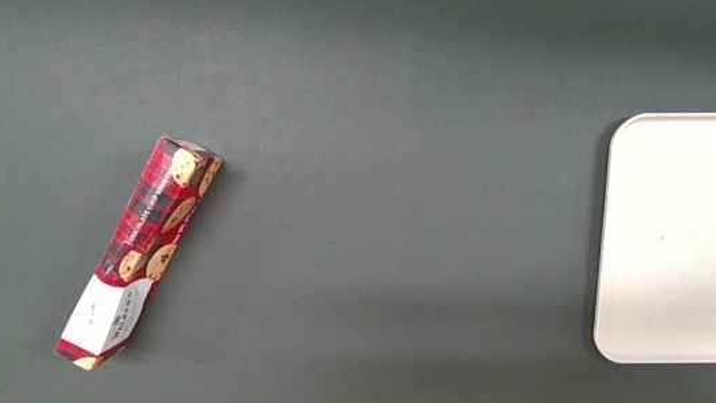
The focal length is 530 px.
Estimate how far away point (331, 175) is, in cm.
53.6
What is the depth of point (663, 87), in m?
0.528
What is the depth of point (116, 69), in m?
0.511
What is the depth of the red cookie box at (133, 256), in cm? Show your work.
Physical span ≈ 22.8 cm
Edge pixels: (75, 365), (194, 145)
Apparent span = √((194 − 75)² + (365 − 145)²) = 250 px
Depth = focal length × physical span / apparent span = 530 × 22.8 / 250 = 48.3 cm
